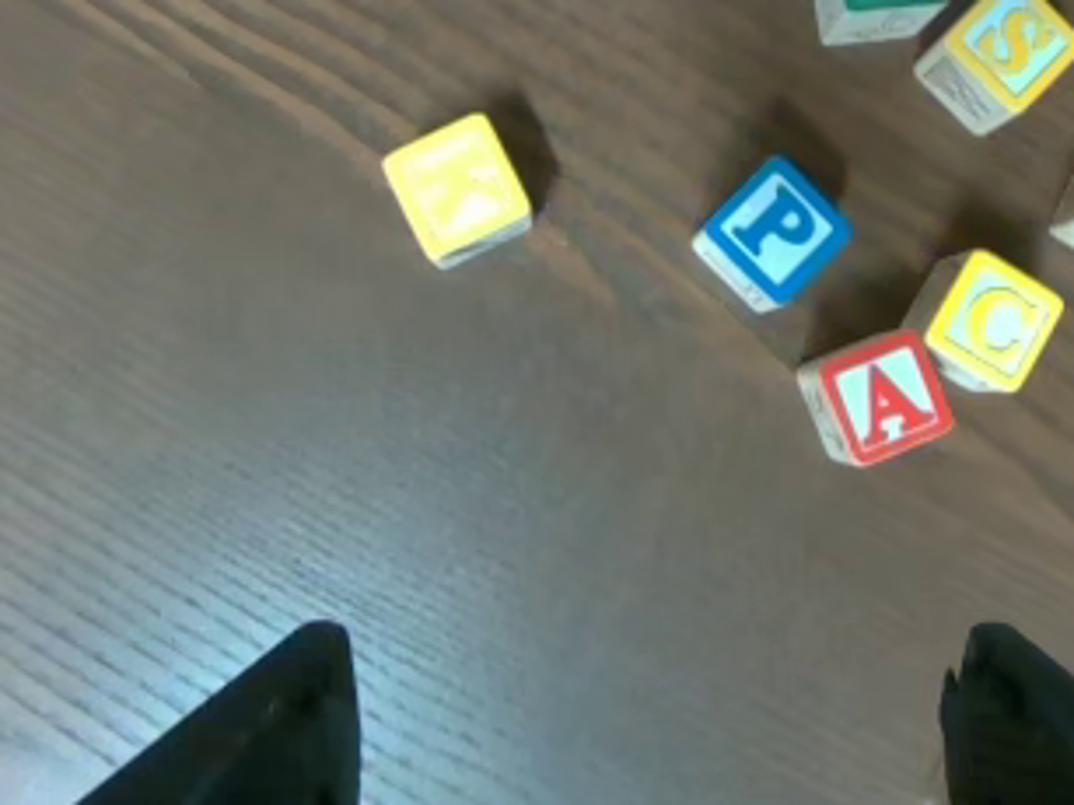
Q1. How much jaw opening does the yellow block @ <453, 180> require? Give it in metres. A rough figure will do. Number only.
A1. 0.03

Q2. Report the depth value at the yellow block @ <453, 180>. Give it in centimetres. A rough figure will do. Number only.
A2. 30

